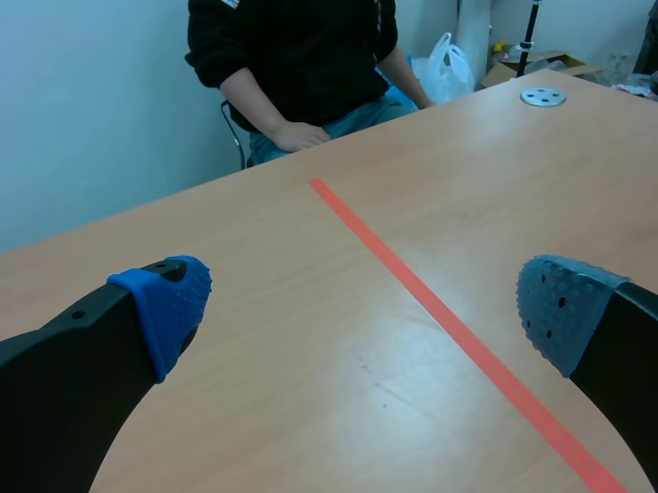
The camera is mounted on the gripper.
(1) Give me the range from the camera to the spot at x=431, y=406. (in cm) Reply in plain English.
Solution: Along the camera's viewing axis, the spot at x=431, y=406 is 34.1 centimeters out.
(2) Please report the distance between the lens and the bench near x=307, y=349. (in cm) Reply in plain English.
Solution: From the look of it, the bench near x=307, y=349 is 39.4 centimeters from the camera.
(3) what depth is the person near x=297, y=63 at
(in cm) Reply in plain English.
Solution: In camera coordinates, the person near x=297, y=63 has a depth of 87.3 centimeters.
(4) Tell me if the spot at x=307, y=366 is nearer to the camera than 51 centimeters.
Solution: yes
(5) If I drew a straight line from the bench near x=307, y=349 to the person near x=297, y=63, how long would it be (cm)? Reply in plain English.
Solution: The straight-line distance between the bench near x=307, y=349 and the person near x=297, y=63 is 70.0 centimeters.
